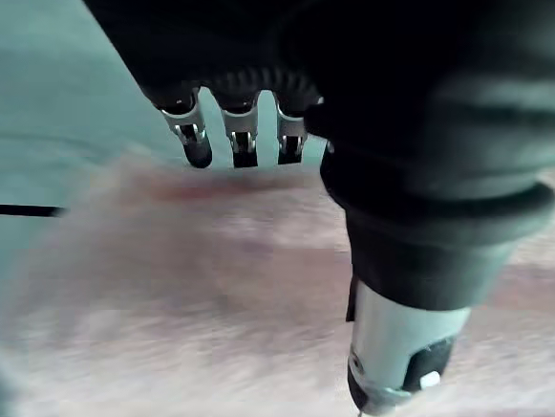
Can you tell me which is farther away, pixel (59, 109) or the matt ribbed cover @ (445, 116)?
Pixel (59, 109).

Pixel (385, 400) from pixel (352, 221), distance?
0.061 m.

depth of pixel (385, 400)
0.089 m.

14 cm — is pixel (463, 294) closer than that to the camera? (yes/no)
Yes.

